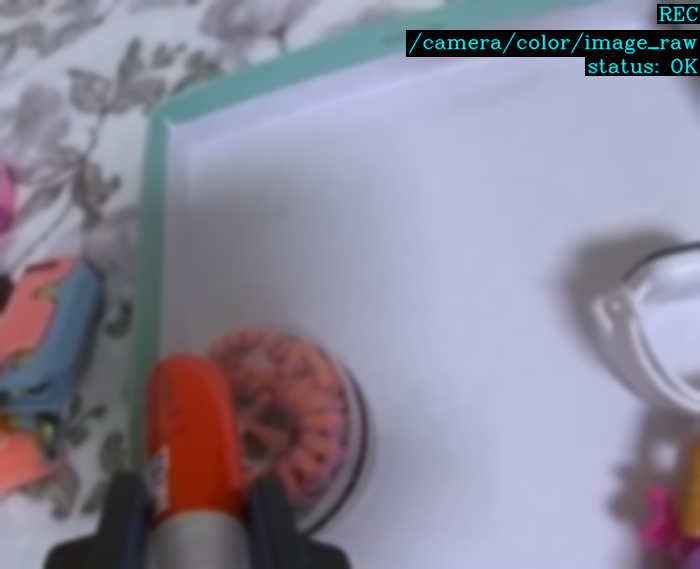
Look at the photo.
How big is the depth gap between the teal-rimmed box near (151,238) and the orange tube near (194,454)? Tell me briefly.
The teal-rimmed box near (151,238) is farther by 10.6 centimeters.

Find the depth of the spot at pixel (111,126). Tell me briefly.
30.3 centimeters or so.

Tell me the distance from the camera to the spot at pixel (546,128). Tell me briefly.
The camera is 22.3 centimeters from the spot at pixel (546,128).

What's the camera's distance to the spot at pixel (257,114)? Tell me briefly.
Around 26.0 centimeters.

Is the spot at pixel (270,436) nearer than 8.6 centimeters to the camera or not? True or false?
false

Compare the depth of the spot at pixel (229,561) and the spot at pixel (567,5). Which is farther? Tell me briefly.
My answer is the spot at pixel (567,5).

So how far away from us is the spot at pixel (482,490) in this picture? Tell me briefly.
Estimated at 17.8 centimeters.

